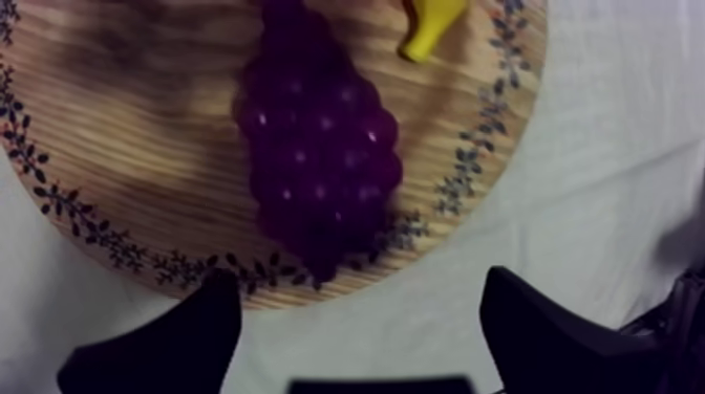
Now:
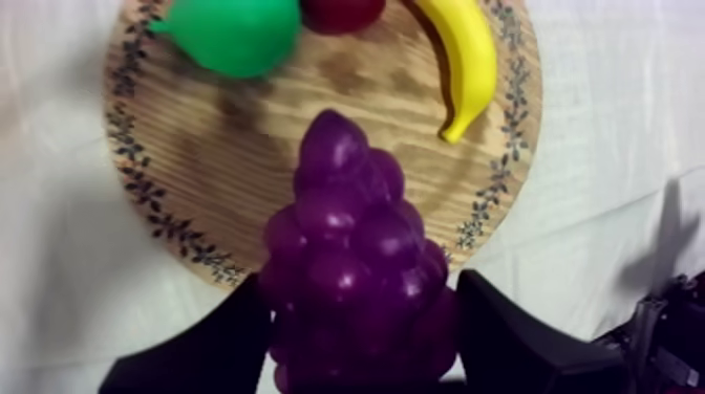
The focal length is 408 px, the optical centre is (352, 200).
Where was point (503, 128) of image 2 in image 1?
[492, 41]
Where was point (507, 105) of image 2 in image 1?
[496, 10]
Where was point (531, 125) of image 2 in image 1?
[533, 38]
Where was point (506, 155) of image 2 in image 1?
[500, 80]
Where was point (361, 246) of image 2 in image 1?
moved
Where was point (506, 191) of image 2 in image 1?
[503, 131]
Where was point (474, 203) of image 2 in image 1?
[458, 150]
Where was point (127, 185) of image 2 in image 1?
[11, 153]
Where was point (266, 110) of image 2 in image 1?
[159, 38]
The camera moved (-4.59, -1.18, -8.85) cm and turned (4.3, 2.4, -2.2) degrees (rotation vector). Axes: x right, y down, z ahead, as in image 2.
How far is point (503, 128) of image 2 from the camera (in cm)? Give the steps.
Same point in image 1: (492, 41)
Lens distortion: too large to triangulate
Depth by eye ≈ 29.5 cm
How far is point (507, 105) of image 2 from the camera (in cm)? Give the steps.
Same point in image 1: (496, 10)
Lens distortion: too large to triangulate
Depth by eye ≈ 29.1 cm
